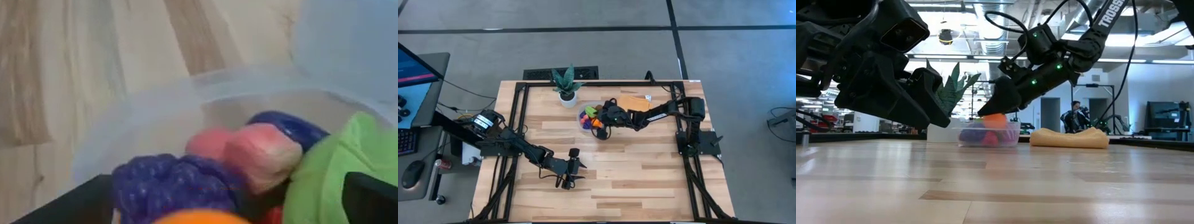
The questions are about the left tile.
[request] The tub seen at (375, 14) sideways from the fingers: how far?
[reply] right 3.6 in
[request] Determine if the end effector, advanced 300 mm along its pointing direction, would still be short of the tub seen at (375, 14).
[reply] nope
